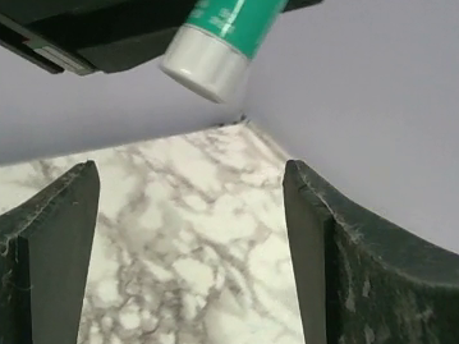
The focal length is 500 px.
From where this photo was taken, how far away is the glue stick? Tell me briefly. Roughly 11.6 centimetres.
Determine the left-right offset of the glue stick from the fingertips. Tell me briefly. Probably 0.6 centimetres to the right.
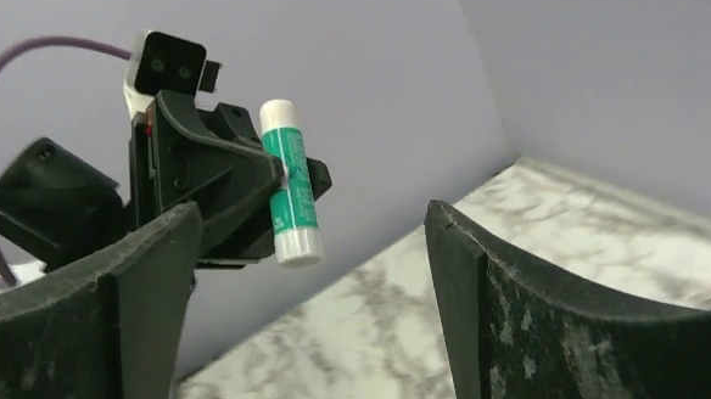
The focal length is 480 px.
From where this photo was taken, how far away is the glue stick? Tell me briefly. Roughly 20.0 centimetres.
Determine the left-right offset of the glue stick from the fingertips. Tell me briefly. Probably 1.0 centimetres to the left.
